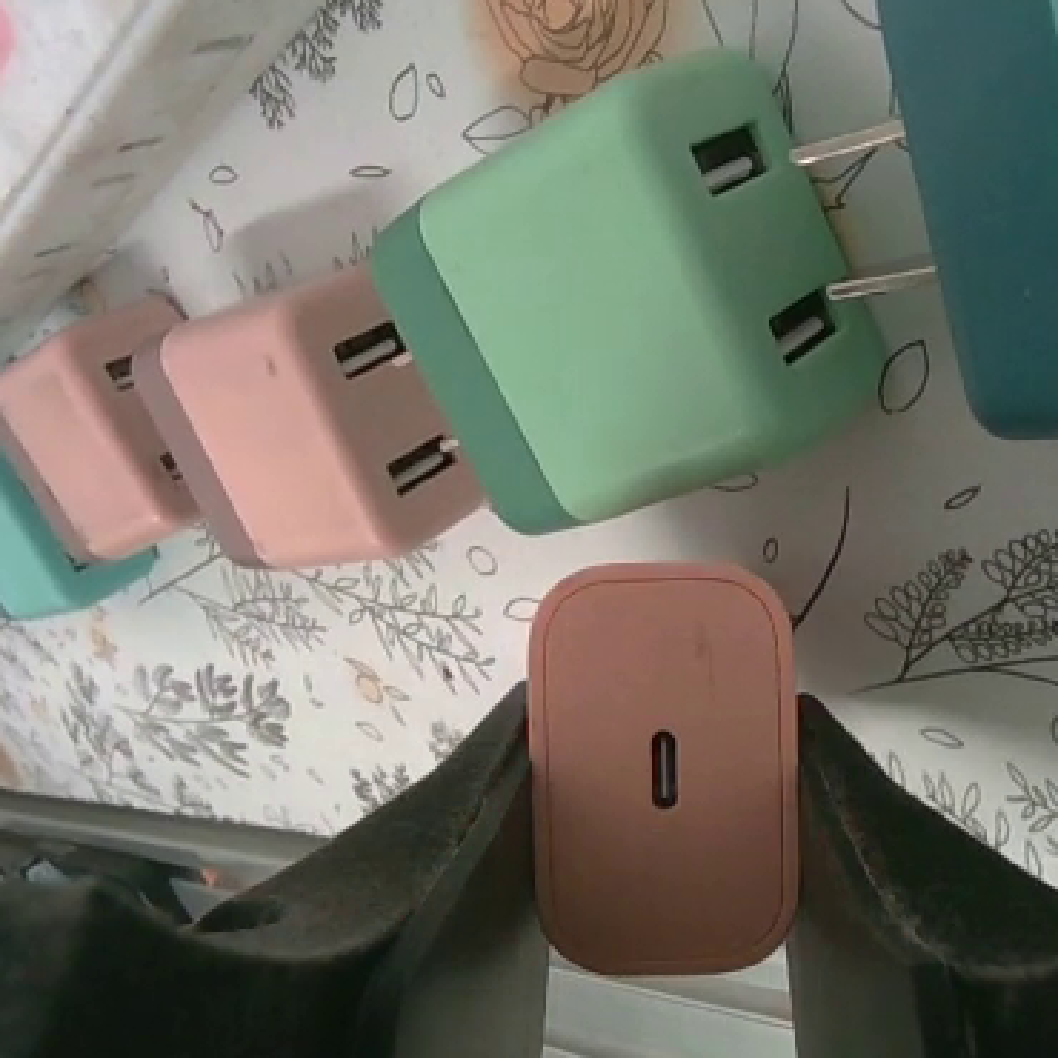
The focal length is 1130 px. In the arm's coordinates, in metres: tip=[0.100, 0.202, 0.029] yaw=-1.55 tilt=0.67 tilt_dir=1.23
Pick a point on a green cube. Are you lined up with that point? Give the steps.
Green cube: pixel (624, 324)
Spot straight below the gripper: (755, 640)
Offset right in the image ≈ -0.001 m
Offset up in the image ≈ 0.057 m
Image right, in the arm's axes = (cos(yaw), sin(yaw)) = (cos(-1.55), sin(-1.55)) = (0.021, -1.000)
Image up, in the arm's axes = (-sin(yaw), cos(yaw)) = (1.000, 0.021)
Move = offset right × image right + offset up × image up = -0.001 × (0.021, -1.000) + 0.057 × (1.000, 0.021) = (0.057, 0.002) m
Target = tip + move = (0.100, 0.202) + (0.057, 0.002) = (0.157, 0.204) m
Length of the move = √(0.057² + 0.002²) = 0.057 m
Lined up (within 0.02 m)? 0.057 ≥ 0.02, so no
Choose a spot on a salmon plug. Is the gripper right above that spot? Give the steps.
Salmon plug: pixel (661, 802)
Spot straight below the gripper: (755, 640)
Offset right in the image ≈ 0.016 m (as if seen from straight overhead; perspective puts the point's pixel left of the landing spot)
Offset up in the image ≈ 0.016 m (as if seen from straight overhead; perspective puts the point's pixel below the landing spot)
Image right, in the arm's axes = (cos(yaw), sin(yaw)) = (cos(-1.55), sin(-1.55)) = (0.021, -1.000)
Image up, in the arm's axes = (-sin(yaw), cos(yaw)) = (1.000, 0.021)
Move = offset right × image right + offset up × image up = 0.016 × (0.021, -1.000) + 0.016 × (1.000, 0.021) = (0.016, -0.016) m
Target = tip + move = (0.100, 0.202) + (0.016, -0.016) = (0.116, 0.186) m
Length of the move = √(0.016² + (-0.016)²) = 0.023 m
Lined up (within 0.02 m)? 0.023 ≥ 0.02, so no
